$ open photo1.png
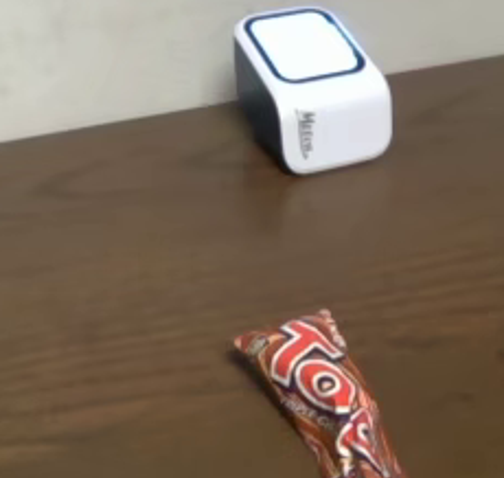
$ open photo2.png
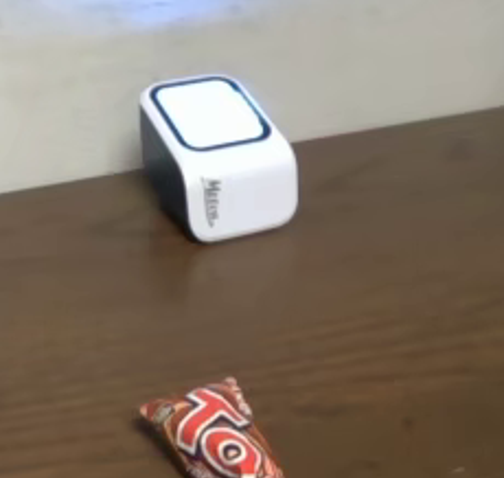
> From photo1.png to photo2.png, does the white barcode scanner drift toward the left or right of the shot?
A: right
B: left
B: left
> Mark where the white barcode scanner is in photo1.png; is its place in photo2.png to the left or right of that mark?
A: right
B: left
B: left
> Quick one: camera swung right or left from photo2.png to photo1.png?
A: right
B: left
B: left
